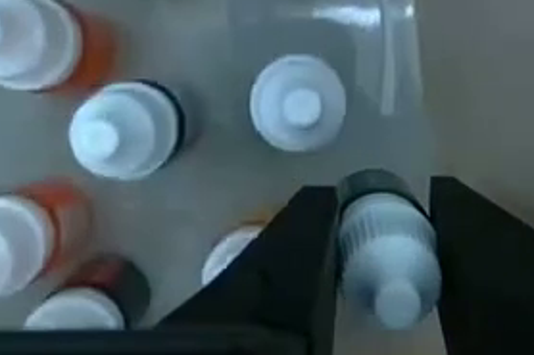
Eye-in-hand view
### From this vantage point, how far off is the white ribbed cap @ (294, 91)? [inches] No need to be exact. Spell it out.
four inches

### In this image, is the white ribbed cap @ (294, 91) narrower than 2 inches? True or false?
true

